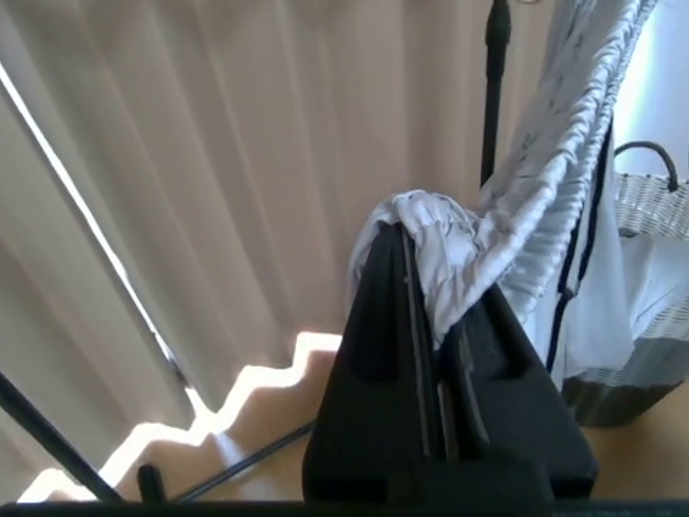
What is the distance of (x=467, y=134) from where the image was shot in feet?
3.509

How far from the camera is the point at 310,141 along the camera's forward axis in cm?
89.1

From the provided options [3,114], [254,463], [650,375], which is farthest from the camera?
[254,463]

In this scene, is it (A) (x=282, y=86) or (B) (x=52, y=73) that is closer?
(B) (x=52, y=73)

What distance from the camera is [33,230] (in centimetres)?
74.1

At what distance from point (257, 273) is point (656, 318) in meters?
0.740

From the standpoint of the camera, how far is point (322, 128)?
0.889 meters

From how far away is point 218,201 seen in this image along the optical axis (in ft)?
2.822

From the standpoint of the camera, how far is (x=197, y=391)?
107.1 cm

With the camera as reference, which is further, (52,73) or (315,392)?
(315,392)

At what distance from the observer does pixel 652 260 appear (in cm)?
67.1

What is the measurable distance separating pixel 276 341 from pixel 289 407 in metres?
0.161

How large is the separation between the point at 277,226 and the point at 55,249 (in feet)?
1.230

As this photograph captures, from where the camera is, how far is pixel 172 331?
0.958m

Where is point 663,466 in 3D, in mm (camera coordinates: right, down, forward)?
(669, 437, 922)

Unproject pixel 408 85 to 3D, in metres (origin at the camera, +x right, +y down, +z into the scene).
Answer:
(0.126, -0.346, 0.928)

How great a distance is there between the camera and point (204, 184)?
0.831 metres

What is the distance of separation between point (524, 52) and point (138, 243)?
35.57 inches

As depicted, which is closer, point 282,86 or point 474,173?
point 282,86

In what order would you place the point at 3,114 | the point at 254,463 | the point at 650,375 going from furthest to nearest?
the point at 254,463, the point at 650,375, the point at 3,114

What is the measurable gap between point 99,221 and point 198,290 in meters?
0.233

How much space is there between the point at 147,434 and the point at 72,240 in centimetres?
51.6

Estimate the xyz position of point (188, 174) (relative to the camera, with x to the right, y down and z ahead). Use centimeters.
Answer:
(-26.2, -14.1, 80.8)
